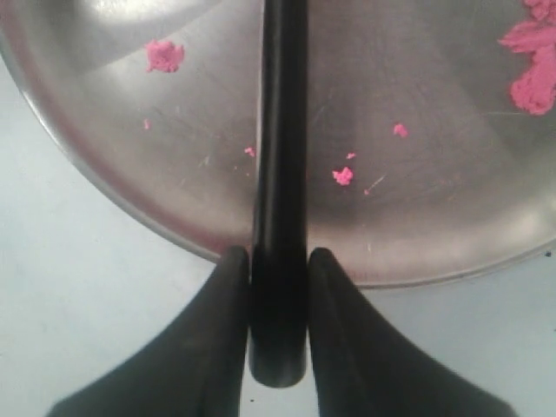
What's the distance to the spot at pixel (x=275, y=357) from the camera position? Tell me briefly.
The camera is separated from the spot at pixel (x=275, y=357) by 10.8 cm.
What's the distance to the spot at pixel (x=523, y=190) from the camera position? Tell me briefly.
The camera is separated from the spot at pixel (x=523, y=190) by 14.4 cm.
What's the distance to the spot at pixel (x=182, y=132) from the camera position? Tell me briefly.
The camera is separated from the spot at pixel (x=182, y=132) by 15.2 cm.
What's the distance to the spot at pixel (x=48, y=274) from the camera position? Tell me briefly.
The camera is separated from the spot at pixel (x=48, y=274) by 17.9 cm.
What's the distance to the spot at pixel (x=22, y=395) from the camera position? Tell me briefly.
The camera is separated from the spot at pixel (x=22, y=395) by 18.7 cm.
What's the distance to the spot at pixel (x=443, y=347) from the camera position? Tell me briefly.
The camera is separated from the spot at pixel (x=443, y=347) by 16.7 cm.
